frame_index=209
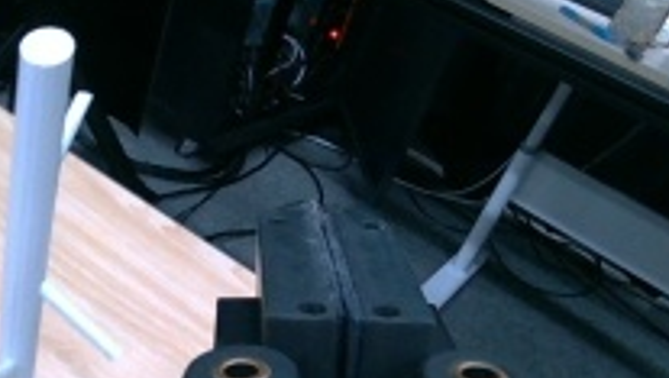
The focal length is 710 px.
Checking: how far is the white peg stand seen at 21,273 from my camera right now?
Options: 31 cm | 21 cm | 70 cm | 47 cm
31 cm

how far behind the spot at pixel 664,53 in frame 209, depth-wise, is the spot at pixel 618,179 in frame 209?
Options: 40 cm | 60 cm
60 cm

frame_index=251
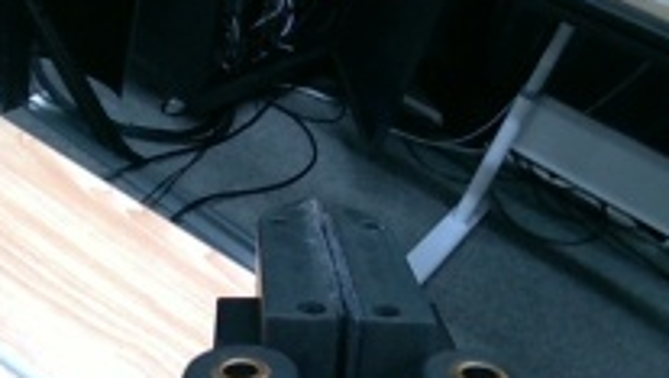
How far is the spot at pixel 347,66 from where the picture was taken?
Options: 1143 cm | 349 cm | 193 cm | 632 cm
193 cm

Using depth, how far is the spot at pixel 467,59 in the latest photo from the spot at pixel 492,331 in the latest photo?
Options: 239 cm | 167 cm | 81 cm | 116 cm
81 cm

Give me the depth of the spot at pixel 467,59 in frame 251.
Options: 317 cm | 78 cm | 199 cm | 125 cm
199 cm

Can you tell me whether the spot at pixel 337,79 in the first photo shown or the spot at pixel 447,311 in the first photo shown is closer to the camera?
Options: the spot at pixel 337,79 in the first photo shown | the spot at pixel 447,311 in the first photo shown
the spot at pixel 447,311 in the first photo shown

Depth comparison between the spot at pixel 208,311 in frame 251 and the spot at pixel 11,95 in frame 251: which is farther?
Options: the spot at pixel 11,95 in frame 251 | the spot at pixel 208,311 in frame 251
the spot at pixel 11,95 in frame 251

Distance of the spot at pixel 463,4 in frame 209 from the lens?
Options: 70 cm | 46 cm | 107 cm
107 cm

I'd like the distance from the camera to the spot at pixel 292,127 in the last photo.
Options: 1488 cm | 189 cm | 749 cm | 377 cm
189 cm

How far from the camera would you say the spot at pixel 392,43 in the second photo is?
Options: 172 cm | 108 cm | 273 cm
172 cm

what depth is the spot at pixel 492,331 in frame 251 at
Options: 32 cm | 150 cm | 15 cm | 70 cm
150 cm

